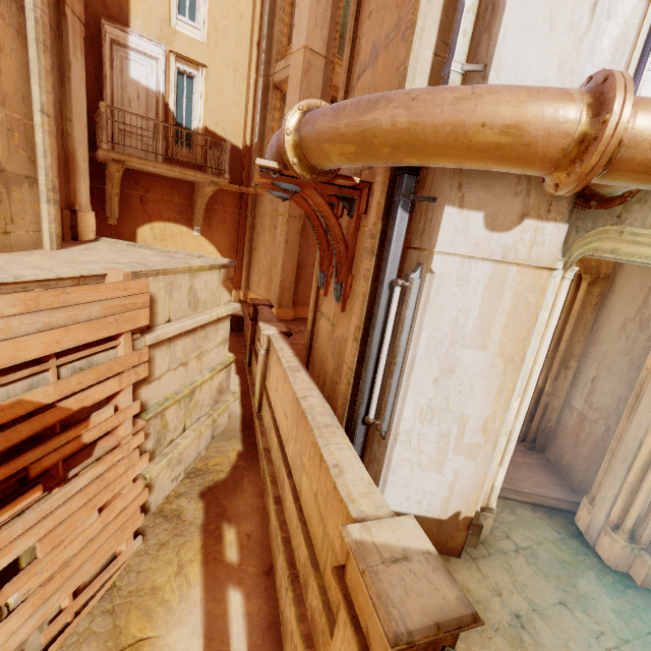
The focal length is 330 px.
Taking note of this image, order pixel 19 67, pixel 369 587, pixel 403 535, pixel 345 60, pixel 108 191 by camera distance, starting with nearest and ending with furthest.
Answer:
1. pixel 369 587
2. pixel 403 535
3. pixel 19 67
4. pixel 345 60
5. pixel 108 191

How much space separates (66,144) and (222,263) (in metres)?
3.41

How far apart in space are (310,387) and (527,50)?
390 centimetres

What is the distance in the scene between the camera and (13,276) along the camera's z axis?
285cm

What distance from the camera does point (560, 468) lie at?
5270mm

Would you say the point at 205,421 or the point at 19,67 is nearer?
the point at 19,67

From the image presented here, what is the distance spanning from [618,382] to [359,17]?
6.33 metres

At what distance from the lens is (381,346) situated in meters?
3.25

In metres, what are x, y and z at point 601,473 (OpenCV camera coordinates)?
(3.46, 1.85, 4.07)

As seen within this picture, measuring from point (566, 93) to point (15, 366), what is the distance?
477cm

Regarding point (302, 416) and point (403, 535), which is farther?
point (302, 416)

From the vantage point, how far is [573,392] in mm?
5297

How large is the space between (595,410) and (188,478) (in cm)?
695

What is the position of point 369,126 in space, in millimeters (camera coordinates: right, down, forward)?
(337, -1513, 2477)

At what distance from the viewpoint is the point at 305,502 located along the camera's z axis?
3.73m

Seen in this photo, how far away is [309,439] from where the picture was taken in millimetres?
3719

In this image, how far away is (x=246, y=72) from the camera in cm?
1206

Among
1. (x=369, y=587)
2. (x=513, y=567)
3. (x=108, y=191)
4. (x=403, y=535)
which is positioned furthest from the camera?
(x=108, y=191)

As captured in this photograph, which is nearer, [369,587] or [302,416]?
[369,587]

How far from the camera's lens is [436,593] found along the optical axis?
1926 mm

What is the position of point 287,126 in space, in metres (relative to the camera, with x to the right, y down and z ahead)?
(-0.36, -1.89, 3.09)

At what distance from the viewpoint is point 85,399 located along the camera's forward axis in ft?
11.4

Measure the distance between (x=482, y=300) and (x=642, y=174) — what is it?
1.27m
